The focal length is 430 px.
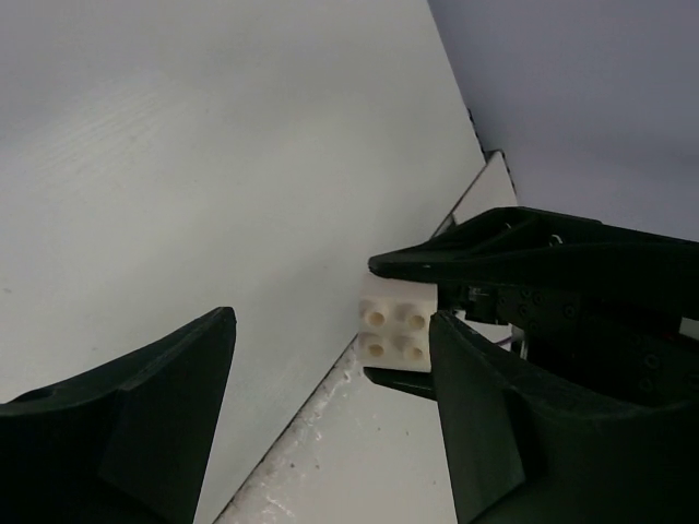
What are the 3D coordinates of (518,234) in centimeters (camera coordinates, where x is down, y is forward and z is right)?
(-1.5, 19.0, 7.7)

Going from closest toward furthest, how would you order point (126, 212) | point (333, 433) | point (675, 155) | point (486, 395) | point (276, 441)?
point (486, 395) → point (126, 212) → point (276, 441) → point (333, 433) → point (675, 155)

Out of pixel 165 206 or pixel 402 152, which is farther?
pixel 402 152

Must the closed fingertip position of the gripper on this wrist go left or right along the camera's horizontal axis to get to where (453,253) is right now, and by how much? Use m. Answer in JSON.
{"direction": "right", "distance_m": 0.053}

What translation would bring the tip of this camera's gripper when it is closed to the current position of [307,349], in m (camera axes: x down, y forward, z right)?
(0.069, 0.303, -0.034)

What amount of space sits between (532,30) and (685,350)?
0.58 m

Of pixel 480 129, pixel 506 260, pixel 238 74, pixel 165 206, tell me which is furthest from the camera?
pixel 480 129

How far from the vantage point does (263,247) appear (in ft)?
1.35

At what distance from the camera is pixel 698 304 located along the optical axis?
0.13m

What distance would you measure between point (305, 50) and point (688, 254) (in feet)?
1.33

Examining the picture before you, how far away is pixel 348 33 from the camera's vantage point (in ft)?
1.57

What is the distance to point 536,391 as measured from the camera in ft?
0.26

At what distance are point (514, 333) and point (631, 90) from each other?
525 millimetres

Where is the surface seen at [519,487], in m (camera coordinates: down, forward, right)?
(0.037, 0.071, 0.029)

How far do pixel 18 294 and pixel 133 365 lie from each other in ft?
0.83

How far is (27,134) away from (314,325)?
0.960 feet

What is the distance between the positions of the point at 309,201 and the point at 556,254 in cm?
32.1

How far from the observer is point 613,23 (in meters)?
0.53

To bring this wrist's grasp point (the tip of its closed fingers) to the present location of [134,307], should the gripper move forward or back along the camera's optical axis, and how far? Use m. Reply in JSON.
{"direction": "forward", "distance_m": 0.182}

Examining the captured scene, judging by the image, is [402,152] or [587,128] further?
[587,128]

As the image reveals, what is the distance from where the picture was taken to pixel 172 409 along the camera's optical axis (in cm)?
9.7

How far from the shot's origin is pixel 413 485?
1.933ft

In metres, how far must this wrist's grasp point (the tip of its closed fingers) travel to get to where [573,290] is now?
0.09

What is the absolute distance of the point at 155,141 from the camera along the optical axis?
338mm

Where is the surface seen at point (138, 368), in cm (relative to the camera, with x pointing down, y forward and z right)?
(2.1, 9.1, -4.4)

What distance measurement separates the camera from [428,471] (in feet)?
2.01
